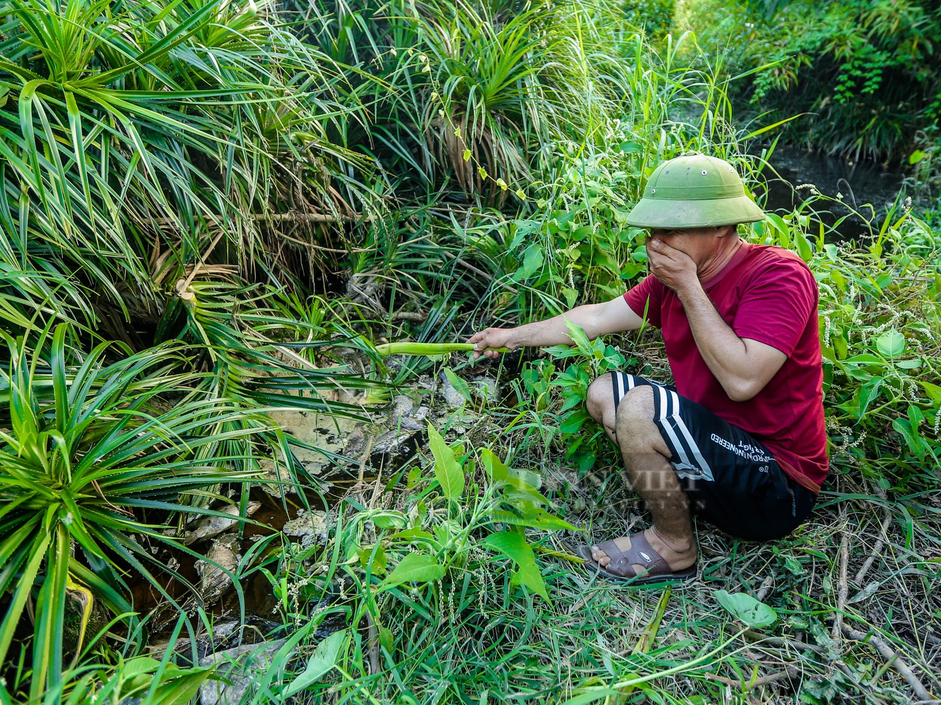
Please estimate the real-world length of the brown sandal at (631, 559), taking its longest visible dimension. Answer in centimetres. 27 centimetres
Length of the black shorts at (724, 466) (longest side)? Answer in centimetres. 51 centimetres
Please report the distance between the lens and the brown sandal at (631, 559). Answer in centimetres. 176 centimetres
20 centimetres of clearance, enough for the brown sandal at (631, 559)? yep
